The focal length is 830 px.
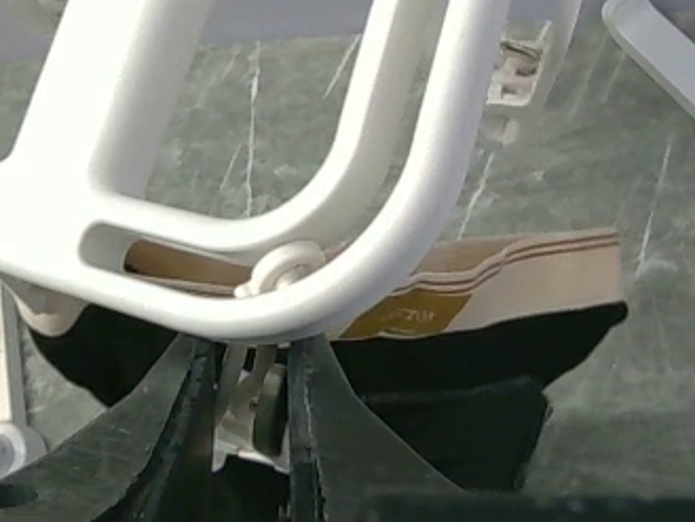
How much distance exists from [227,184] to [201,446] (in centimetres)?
57.2

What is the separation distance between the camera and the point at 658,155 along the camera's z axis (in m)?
0.570

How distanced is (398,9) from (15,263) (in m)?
0.074

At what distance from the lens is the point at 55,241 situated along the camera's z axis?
13.3cm

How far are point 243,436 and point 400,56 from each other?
0.230 ft

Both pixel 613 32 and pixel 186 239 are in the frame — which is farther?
pixel 613 32

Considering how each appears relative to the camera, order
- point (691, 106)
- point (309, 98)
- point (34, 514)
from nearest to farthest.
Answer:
point (34, 514) < point (691, 106) < point (309, 98)

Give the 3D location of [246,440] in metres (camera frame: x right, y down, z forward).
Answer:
(-0.018, 0.032, 0.146)

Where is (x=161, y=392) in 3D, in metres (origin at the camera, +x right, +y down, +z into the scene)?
(-0.024, 0.017, 0.106)

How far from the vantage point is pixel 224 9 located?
0.691m

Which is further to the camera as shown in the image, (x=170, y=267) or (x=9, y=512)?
(x=170, y=267)

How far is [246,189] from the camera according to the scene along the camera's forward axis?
0.659 metres

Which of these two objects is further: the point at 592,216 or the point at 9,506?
the point at 592,216

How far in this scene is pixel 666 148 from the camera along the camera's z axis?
1.873 ft

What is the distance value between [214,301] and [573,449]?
0.437 meters

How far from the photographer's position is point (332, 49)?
27.04 inches

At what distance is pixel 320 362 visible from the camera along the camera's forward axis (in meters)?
0.121

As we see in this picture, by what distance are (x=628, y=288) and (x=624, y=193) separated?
2.66 inches

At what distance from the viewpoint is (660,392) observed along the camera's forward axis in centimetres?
51.4

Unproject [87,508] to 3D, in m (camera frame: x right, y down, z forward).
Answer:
(-0.022, 0.021, 0.069)

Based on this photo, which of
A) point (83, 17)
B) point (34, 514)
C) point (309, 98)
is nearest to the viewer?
point (34, 514)

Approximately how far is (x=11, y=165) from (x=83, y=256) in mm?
25

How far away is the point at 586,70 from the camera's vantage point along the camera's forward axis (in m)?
0.610
